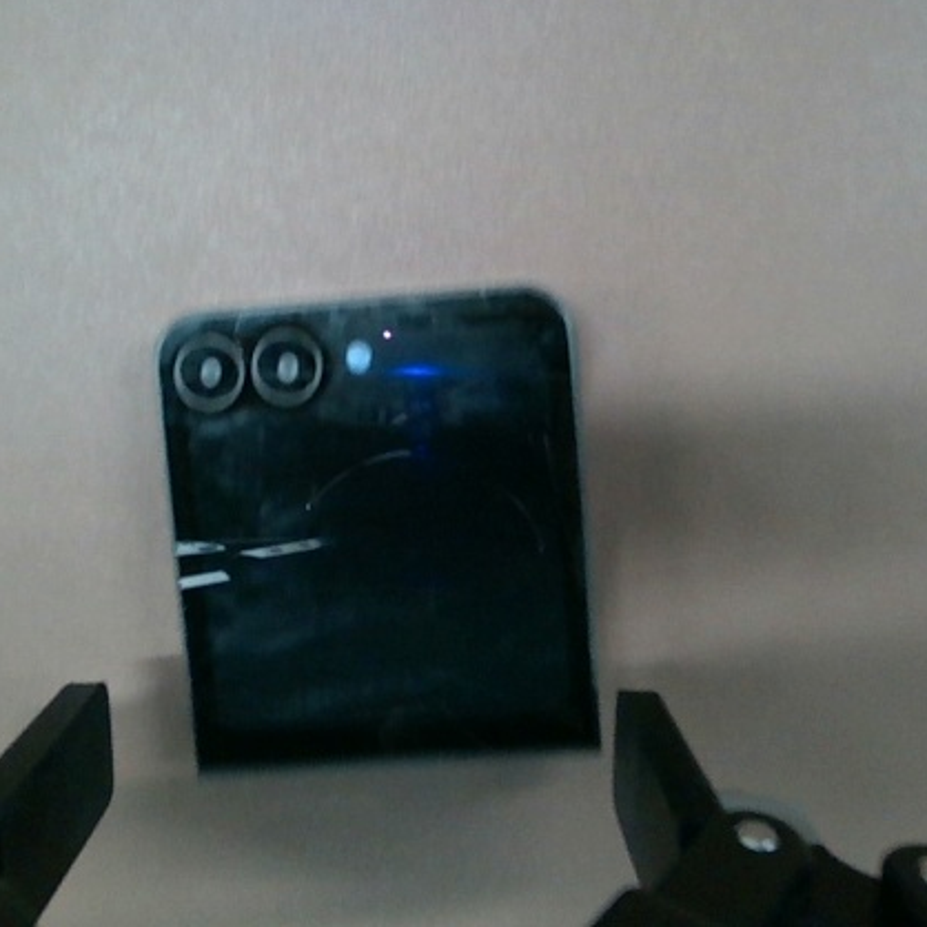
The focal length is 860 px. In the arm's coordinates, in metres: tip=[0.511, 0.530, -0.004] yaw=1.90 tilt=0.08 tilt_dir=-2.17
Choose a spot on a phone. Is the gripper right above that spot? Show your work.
Phone: pixel (380, 531)
Spot straight below the gripper: (370, 710)
Offset right in the picture ≈ 0.004 m
Offset up in the picture ≈ 0.036 m
Picture right, in the arm's axes = (cos(yaw), sin(yaw)) = (cos(1.90), sin(1.90)) = (-0.323, 0.946)
Picture up, in the arm's axes = (-sin(yaw), cos(yaw)) = (-0.946, -0.323)
Move = offset right × picture right + offset up × picture up = 0.004 × (-0.323, 0.946) + 0.036 × (-0.946, -0.323) = (-0.035, -0.008) m
Target = tip + move = (0.511, 0.530) + (-0.035, -0.008) = (0.476, 0.522) m
Length of the move = √((-0.035)² + (-0.008)²) = 0.036 m
Lined up (within 0.02 m)? 0.036 ≥ 0.02, so no
